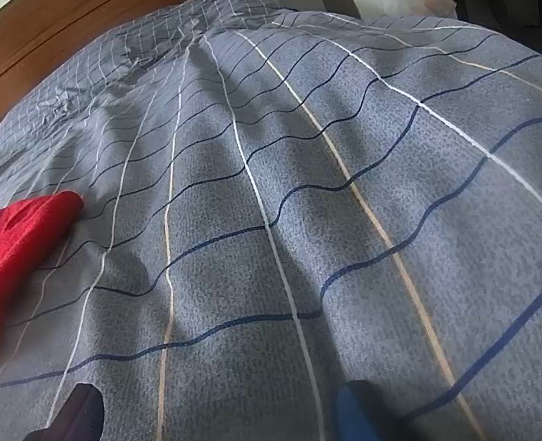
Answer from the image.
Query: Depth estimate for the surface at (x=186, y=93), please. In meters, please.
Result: 0.357 m
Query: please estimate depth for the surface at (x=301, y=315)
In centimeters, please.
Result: 11.8 cm
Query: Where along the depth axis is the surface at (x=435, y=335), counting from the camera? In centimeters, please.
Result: 8.9 cm
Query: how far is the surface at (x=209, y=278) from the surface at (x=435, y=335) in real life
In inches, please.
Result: 3.4 in
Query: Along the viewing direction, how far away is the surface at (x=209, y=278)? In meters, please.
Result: 0.147 m
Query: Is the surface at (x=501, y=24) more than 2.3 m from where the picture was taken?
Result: No
